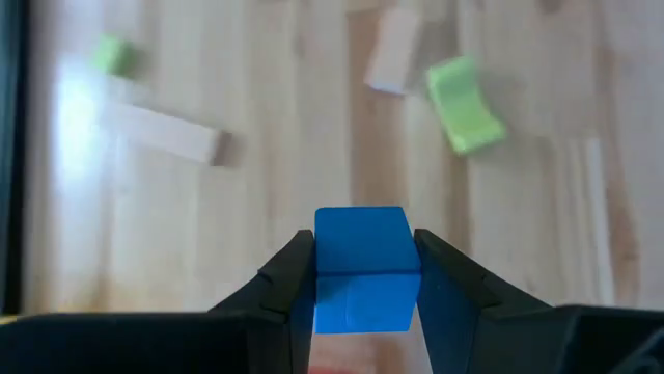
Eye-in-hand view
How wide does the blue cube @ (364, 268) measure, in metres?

0.03 m

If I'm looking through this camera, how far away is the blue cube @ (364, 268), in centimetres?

9 cm

